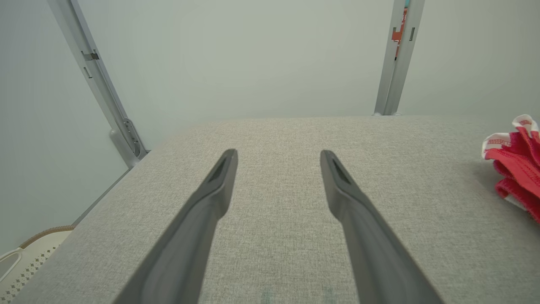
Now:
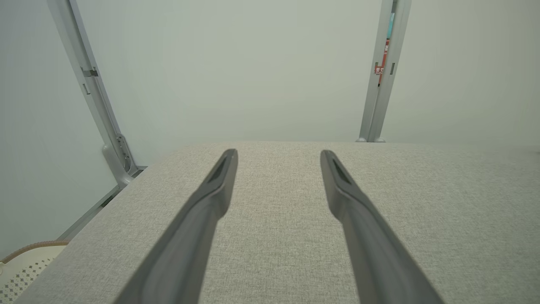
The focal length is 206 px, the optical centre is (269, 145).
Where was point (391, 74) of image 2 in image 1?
[411, 40]
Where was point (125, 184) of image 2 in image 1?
[132, 166]
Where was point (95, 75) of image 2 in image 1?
[96, 58]
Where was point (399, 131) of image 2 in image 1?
[418, 105]
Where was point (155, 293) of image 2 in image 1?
on the gripper
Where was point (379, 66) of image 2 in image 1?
[398, 31]
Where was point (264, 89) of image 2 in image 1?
[271, 64]
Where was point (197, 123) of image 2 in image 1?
[202, 103]
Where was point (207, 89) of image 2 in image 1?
[211, 66]
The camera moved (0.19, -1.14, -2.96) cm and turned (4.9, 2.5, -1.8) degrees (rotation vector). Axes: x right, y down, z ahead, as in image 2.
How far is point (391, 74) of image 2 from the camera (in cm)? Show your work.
Match in image 1: (411, 40)
Lens distortion: small
Without the rotation = (411, 40) rotated by (-4.9, -2.5, 1.8) degrees = (396, 68)
Parallax in y = 68 − 74 = -6 px, too small to triangulate
Depth by eye ≈ 64.0 cm
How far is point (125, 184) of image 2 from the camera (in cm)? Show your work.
Match in image 1: (132, 166)
Lens distortion: small
Without the rotation = (132, 166) rotated by (-4.9, -2.5, 1.8) degrees = (116, 180)
Parallax in x = 116 − 125 = -9 px, too small to triangulate
Depth by eye ≈ 78.0 cm
